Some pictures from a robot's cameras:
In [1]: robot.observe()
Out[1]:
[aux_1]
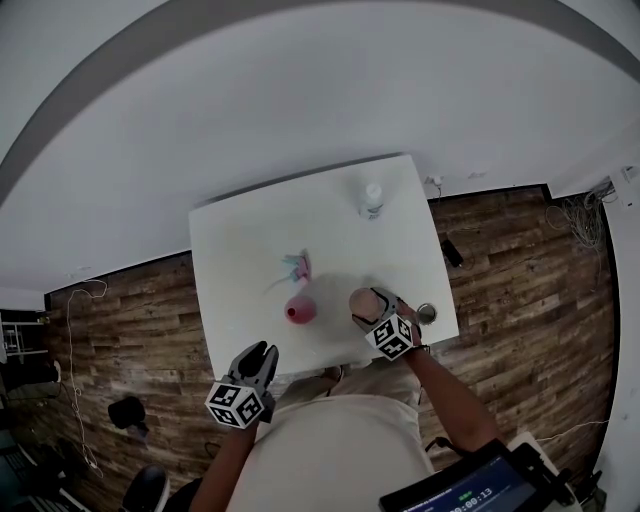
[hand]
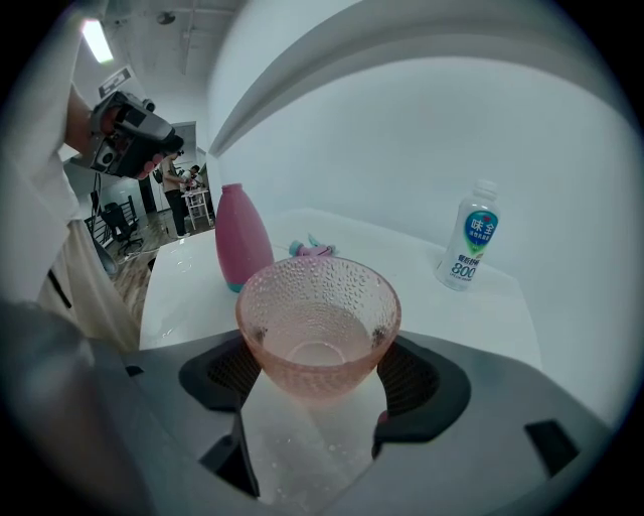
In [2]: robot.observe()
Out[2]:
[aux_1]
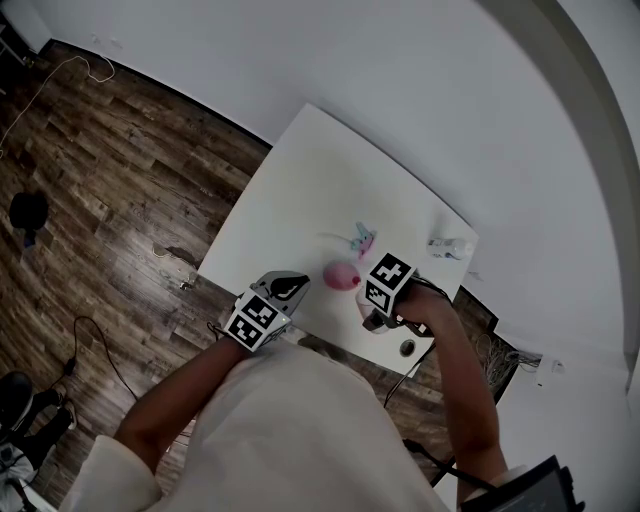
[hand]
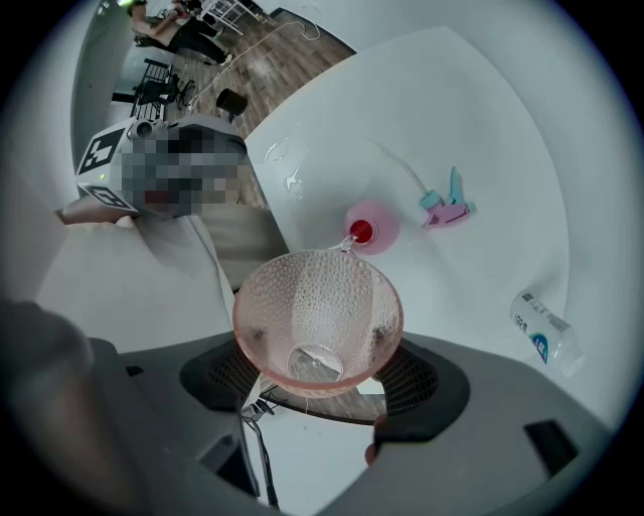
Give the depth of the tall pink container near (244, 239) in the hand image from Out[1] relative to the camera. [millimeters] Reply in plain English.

About 187 millimetres from the camera.

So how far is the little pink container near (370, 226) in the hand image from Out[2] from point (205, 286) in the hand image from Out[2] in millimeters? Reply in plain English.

Estimated: 254 millimetres.

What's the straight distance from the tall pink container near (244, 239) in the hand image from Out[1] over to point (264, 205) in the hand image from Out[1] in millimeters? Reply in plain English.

My estimate is 1188 millimetres.

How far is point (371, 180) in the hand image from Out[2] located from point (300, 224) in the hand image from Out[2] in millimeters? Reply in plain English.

Close to 170 millimetres.

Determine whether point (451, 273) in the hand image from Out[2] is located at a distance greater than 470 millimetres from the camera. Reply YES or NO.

NO

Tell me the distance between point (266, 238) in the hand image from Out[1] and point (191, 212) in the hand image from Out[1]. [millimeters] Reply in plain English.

Around 3940 millimetres, point to point.

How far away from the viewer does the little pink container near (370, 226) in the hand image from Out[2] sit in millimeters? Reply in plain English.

That's 129 millimetres.

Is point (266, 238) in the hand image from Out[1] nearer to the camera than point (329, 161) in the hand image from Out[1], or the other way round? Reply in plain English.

It looks like point (266, 238) in the hand image from Out[1] is nearer.

